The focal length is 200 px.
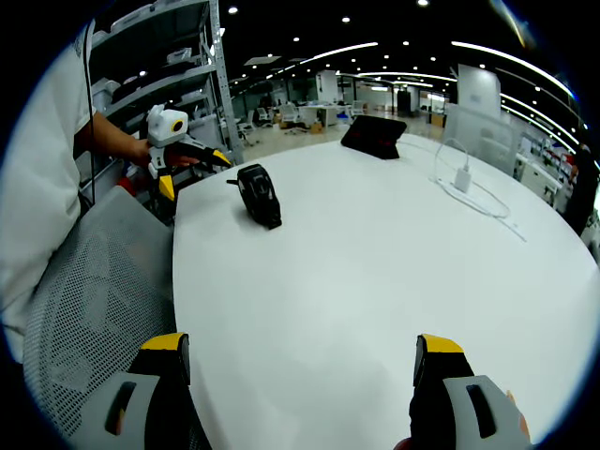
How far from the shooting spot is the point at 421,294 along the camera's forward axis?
0.187 m

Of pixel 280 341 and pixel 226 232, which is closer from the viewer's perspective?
pixel 280 341

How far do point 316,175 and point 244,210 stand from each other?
7.26 inches

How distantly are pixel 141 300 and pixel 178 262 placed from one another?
0.091 meters

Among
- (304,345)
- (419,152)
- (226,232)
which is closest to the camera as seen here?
(304,345)

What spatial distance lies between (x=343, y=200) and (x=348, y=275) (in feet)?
0.547

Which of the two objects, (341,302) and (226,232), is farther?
(226,232)

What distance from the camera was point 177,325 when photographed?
0.182 metres

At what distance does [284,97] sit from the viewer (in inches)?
189.88

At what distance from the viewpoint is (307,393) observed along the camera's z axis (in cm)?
12.9

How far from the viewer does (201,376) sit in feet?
0.457

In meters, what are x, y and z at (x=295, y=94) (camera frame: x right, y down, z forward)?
(-0.206, -4.333, 4.835)

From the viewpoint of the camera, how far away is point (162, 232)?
12.95 inches

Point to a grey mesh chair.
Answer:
(93,308)

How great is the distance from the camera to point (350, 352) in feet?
0.508

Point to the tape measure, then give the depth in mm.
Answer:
(260,193), 293 mm

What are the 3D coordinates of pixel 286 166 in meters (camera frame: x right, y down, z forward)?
(-0.043, -0.192, 0.505)

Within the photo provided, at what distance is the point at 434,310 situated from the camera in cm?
16.9

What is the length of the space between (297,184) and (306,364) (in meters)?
0.345
